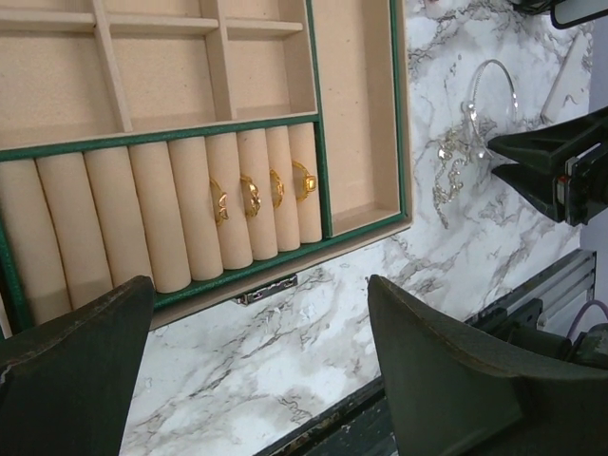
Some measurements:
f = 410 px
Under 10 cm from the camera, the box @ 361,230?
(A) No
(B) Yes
A
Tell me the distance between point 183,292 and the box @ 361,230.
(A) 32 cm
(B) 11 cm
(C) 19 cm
B
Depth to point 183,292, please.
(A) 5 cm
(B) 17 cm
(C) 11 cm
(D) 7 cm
B
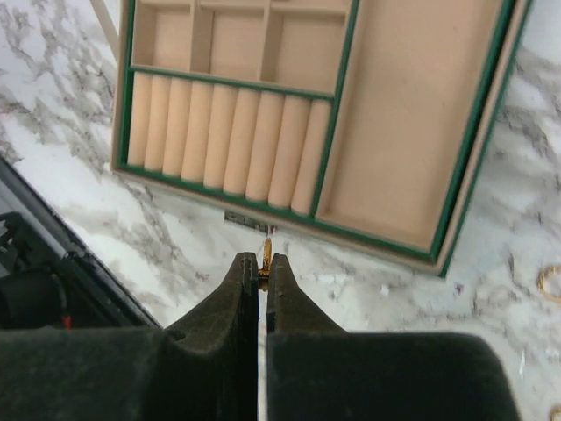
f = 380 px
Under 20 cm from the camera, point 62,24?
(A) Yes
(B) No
B
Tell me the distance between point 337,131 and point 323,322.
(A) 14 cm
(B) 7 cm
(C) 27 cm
A
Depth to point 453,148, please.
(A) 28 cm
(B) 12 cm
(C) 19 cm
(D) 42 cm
C
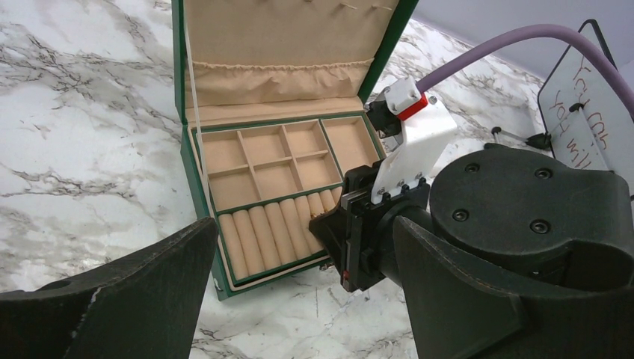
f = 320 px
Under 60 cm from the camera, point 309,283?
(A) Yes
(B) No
A
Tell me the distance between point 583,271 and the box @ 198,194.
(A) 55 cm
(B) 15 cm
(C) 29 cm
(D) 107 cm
C
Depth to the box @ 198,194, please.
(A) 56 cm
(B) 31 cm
B
